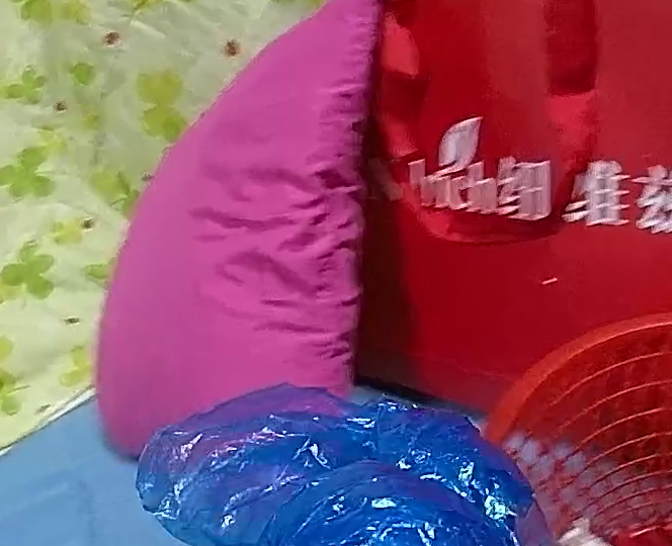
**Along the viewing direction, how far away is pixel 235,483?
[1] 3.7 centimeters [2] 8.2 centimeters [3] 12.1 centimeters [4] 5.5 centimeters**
[3] 12.1 centimeters

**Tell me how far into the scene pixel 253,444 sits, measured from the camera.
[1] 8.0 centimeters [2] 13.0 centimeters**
[2] 13.0 centimeters

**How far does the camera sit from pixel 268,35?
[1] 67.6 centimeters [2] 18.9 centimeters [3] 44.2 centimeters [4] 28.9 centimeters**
[1] 67.6 centimeters

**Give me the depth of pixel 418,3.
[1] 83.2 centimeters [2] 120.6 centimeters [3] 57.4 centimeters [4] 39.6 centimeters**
[4] 39.6 centimeters

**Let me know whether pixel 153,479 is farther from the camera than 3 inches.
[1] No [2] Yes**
[2] Yes

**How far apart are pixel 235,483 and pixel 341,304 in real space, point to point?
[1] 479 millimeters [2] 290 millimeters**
[2] 290 millimeters

